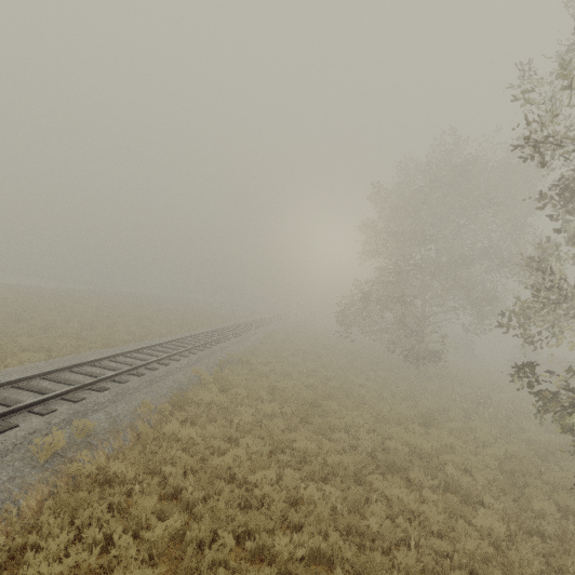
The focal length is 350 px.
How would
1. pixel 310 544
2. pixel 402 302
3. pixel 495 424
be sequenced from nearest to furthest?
pixel 310 544, pixel 495 424, pixel 402 302

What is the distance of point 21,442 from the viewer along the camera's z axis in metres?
6.62

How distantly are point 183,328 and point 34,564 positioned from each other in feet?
74.7

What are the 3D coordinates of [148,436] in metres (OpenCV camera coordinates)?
(-3.51, 3.77, 8.40)

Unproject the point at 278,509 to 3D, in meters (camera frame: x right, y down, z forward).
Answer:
(-0.18, 4.11, 6.24)

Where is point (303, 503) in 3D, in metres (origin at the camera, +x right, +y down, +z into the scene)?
(0.33, 4.79, 7.54)

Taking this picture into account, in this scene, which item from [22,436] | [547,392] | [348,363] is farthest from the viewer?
[348,363]

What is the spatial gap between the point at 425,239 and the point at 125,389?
816 inches

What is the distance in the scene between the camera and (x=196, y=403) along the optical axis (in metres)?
11.9

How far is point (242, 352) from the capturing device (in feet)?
70.3

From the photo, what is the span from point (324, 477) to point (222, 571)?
380 centimetres

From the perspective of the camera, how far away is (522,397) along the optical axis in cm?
2346

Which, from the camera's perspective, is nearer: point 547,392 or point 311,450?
point 311,450

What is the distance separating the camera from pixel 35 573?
4.06m

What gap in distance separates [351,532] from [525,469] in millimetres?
7569

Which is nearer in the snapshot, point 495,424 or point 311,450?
point 311,450

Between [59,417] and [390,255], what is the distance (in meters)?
22.1

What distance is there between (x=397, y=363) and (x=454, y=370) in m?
5.33

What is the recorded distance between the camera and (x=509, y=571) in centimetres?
609

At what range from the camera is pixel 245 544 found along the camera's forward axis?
5586 mm

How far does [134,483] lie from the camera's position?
6617 millimetres

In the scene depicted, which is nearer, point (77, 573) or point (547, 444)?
point (77, 573)
